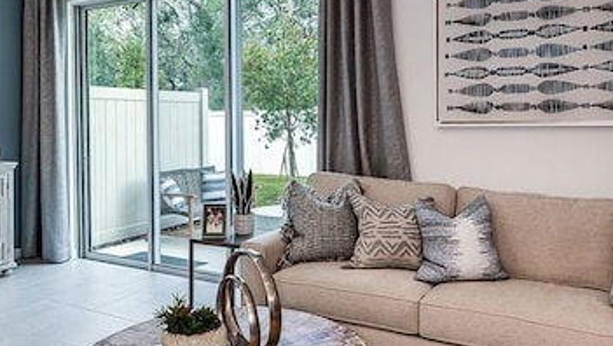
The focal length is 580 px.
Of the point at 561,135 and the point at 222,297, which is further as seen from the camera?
the point at 561,135

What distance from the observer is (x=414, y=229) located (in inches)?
116

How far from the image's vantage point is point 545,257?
280cm

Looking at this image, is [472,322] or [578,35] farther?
[578,35]

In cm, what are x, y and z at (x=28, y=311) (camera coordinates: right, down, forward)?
(-180, 89, 380)

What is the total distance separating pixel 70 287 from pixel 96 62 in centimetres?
196

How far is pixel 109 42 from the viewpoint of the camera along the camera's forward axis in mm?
4967

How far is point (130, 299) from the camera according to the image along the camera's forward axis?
4.05 meters

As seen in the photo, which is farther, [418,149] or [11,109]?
[11,109]

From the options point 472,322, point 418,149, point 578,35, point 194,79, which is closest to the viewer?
point 472,322

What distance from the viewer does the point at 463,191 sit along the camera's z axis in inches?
125

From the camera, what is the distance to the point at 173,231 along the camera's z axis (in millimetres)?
4844

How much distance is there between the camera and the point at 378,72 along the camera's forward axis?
346 cm

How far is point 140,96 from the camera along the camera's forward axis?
15.9ft

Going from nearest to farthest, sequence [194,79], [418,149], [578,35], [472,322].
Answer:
[472,322] → [578,35] → [418,149] → [194,79]

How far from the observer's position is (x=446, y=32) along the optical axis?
3297mm

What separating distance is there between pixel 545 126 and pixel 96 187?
3796 millimetres

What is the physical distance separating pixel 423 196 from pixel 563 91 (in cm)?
90

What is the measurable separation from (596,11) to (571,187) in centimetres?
91

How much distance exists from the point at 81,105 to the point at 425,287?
145 inches

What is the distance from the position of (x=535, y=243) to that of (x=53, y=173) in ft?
12.9

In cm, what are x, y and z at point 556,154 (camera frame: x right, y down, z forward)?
(131, -10, 310)

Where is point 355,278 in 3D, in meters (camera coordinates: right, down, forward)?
(0.23, 0.49, 2.78)
